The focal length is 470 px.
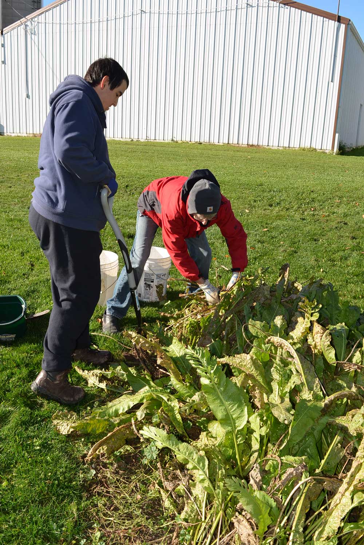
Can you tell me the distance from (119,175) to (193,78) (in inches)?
509

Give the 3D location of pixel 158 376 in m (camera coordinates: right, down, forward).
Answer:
(-0.16, 0.71, 3.21)

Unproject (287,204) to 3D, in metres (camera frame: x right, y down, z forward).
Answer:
(1.92, -1.25, 8.66)

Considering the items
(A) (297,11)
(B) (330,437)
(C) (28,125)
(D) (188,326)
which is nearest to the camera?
(B) (330,437)

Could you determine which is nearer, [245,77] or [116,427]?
[116,427]

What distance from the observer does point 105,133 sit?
22797 millimetres

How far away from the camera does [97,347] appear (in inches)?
151

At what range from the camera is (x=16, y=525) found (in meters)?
2.29

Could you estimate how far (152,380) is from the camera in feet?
10.5

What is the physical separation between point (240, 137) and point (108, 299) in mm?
18022

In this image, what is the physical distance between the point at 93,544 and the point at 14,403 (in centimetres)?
120

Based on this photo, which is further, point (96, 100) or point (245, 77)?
point (245, 77)

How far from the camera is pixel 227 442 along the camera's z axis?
93.4 inches

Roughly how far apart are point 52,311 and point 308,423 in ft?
5.54

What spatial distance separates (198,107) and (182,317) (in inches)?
768

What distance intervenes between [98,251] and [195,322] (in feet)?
3.26

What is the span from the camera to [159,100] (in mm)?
22203

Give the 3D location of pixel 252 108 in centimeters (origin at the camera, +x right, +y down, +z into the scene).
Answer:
(306, -715, 2056)

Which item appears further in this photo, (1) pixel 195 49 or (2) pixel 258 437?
(1) pixel 195 49

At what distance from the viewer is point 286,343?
2.59m

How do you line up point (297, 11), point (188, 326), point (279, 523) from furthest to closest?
point (297, 11) → point (188, 326) → point (279, 523)

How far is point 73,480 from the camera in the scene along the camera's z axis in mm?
2572

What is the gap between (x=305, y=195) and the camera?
29.8 feet
